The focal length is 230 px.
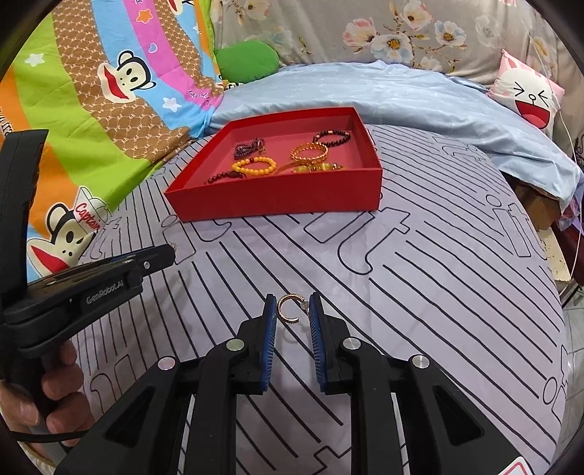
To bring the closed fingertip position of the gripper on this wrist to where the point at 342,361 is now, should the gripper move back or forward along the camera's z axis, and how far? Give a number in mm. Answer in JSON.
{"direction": "back", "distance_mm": 56}

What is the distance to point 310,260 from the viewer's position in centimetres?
19.9

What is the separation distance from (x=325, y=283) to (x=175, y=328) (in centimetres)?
14.0

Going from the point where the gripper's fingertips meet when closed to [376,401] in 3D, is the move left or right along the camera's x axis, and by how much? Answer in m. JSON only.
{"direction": "right", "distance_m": 0.023}

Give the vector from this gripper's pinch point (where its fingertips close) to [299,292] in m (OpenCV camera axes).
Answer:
(0.004, 0.001, 0.052)

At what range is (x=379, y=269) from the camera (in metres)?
0.18

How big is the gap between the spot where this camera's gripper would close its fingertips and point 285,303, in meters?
0.05

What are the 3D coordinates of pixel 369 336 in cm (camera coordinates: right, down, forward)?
(5.4, 6.5, 14.6)

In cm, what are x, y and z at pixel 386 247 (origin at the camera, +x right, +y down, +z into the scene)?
(8.5, 0.1, 19.3)

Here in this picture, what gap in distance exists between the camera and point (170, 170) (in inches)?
15.64

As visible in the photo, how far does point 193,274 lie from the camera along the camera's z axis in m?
0.21

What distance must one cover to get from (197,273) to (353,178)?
0.17m

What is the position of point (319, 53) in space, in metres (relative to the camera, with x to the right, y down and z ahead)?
(0.137, -1.025, 0.874)

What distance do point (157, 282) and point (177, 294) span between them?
0.126 feet

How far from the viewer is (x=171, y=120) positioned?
48.1 cm

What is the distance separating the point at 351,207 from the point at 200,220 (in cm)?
17.7

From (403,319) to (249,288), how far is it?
12.9cm

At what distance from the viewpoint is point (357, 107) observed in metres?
0.42

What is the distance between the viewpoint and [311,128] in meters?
0.38

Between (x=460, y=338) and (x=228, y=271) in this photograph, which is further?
(x=228, y=271)

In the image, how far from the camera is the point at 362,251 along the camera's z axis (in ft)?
0.64

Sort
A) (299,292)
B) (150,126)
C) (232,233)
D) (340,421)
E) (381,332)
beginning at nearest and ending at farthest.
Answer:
(340,421) < (381,332) < (299,292) < (232,233) < (150,126)

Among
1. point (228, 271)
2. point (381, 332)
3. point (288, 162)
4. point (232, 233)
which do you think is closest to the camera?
point (381, 332)

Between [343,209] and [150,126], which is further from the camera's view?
[150,126]

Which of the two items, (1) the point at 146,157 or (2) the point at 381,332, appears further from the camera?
(1) the point at 146,157

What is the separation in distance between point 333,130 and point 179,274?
1.116 ft

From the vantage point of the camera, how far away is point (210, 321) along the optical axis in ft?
0.57
